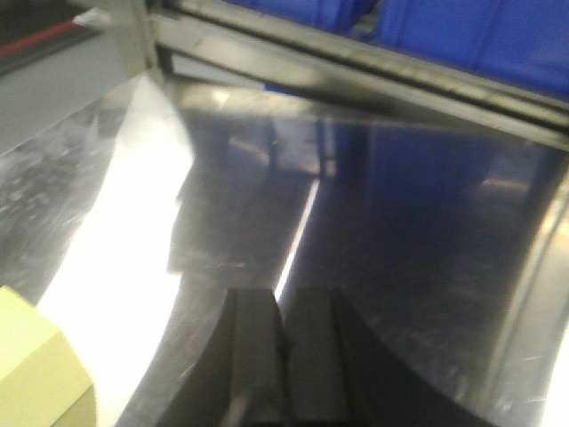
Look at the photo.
Query: i need the depth for the spot at (228,229)
Use a full sentence.
Result: The spot at (228,229) appears at a camera distance of 385 millimeters.
Query: So how far away from us is the block at (41,373) in this picture? Use a full sentence.
Result: The distance from the camera to the block at (41,373) is 243 millimeters.
Query: what's the real distance the spot at (161,294) to the spot at (40,212)
Use a full sentence.
Result: distance from the spot at (161,294) to the spot at (40,212) is roughly 153 millimeters
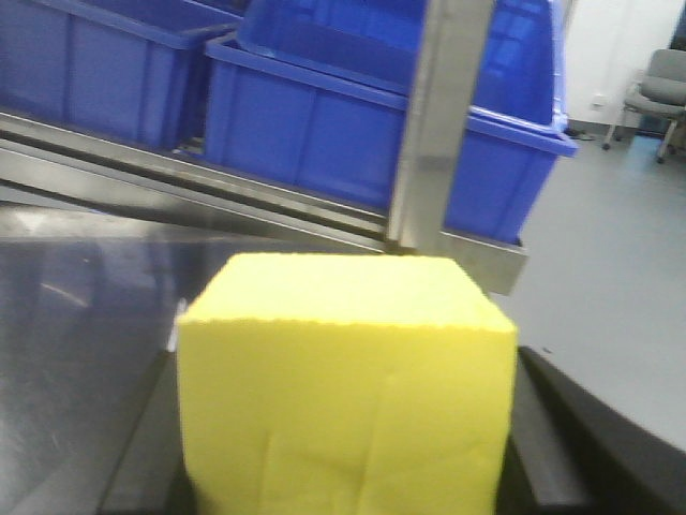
Query: i need the depth for the yellow foam block at (343,398)
Use a full sentence.
Result: The yellow foam block at (343,398) appears at a camera distance of 80 millimeters.
Query: So how far away from us is the spot at (631,293) in this picture? Use a full sentence.
Result: The distance from the camera to the spot at (631,293) is 2394 millimeters.
Query: what's the real distance the spot at (485,115) to the yellow foam block at (343,398)
Use a full sentence.
Result: distance from the spot at (485,115) to the yellow foam block at (343,398) is roughly 621 millimeters
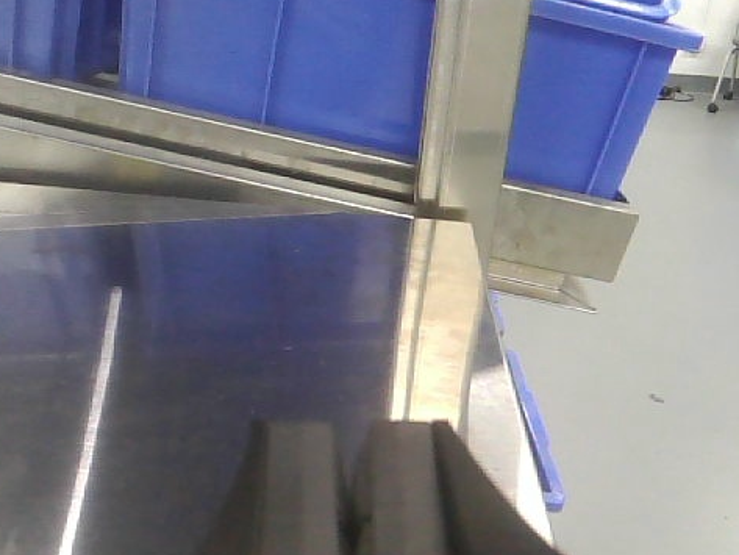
Query: i need the depth for the spot at (235,199)
Use a full sentence.
Result: The spot at (235,199) appears at a camera distance of 618 millimeters.
Query: So how far away from us is the spot at (521,552) in this picture? Use a full sentence.
Result: The distance from the camera to the spot at (521,552) is 84 millimeters.
Query: what's the real distance the spot at (521,552) to the spot at (108,327)
Use a full sentence.
Result: distance from the spot at (521,552) to the spot at (108,327) is roughly 366 millimeters
